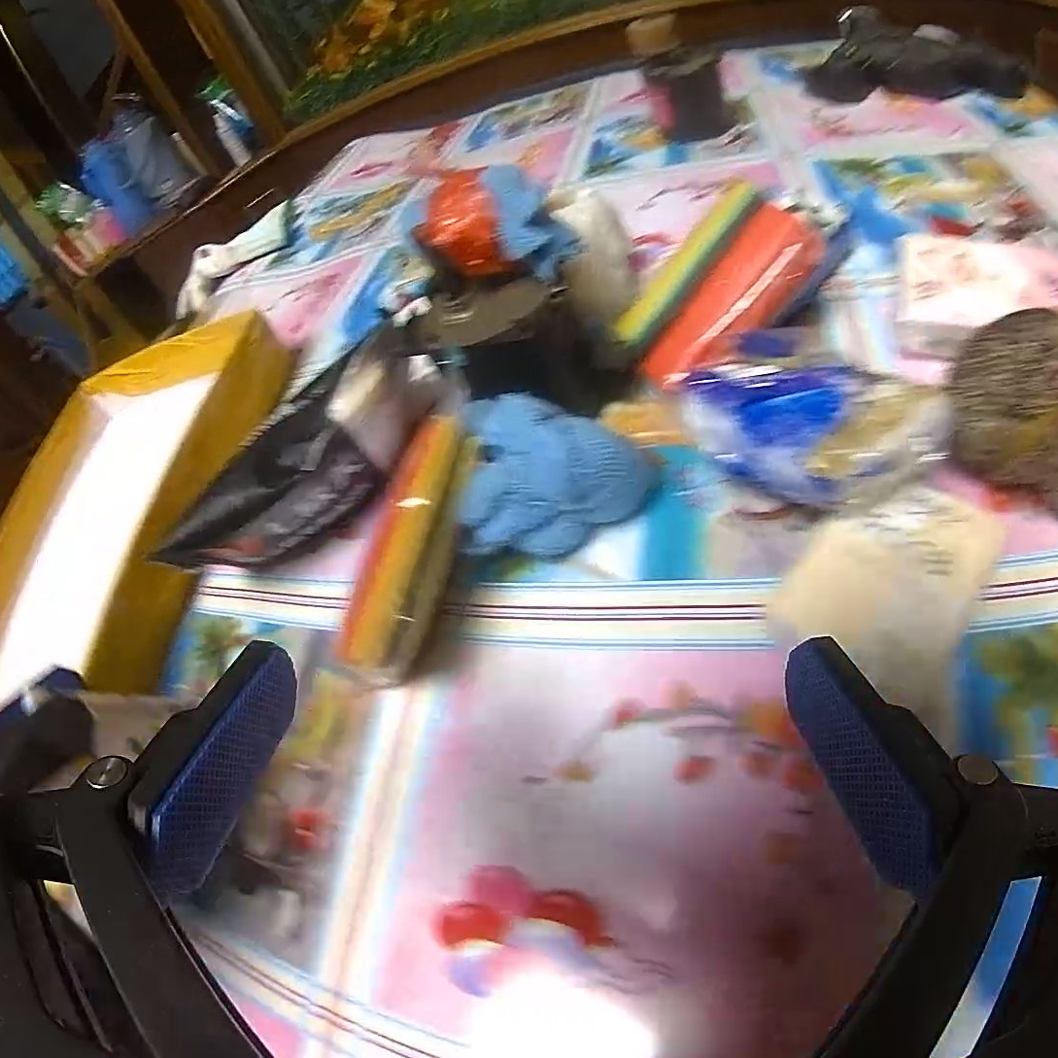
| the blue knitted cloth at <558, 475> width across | 50 millimetres |
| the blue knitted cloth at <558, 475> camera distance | 155 millimetres |
